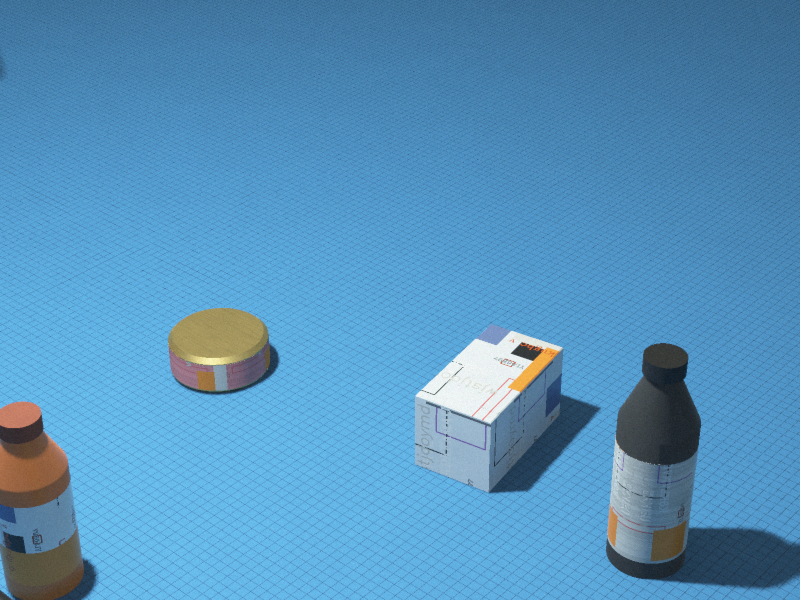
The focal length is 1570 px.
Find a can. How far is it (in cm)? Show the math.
Pixel: (219, 350)
Opposite edges: (169, 350), (269, 350)
Size in pixels = 269 − 169 = 100 px
Actual size ≈ 8.3 cm
Depth = focal length × actual size / size in pixels = 1570 × 8.3 / 100 = 130.3 cm
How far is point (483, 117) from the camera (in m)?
1.760
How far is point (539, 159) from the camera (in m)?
1.673
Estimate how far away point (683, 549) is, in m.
1.123
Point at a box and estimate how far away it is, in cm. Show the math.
Pixel: (488, 407)
Opposite edges: (429, 469), (545, 342)
Size in pixels = √((545 − 429)² + (469 − 342)²) = 172 px
Actual size ≈ 13.8 cm
Depth = focal length × actual size / size in pixels = 1570 × 13.8 / 172 = 126.0 cm
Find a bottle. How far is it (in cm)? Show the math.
Pixel: (654, 469)
Opposite edges: (614, 457), (695, 464)
Size in pixels = √((695 − 614)² + (464 − 457)²) = 81 px
Actual size ≈ 5.5 cm
Depth = focal length × actual size / size in pixels = 1570 × 5.5 / 81 = 106.6 cm
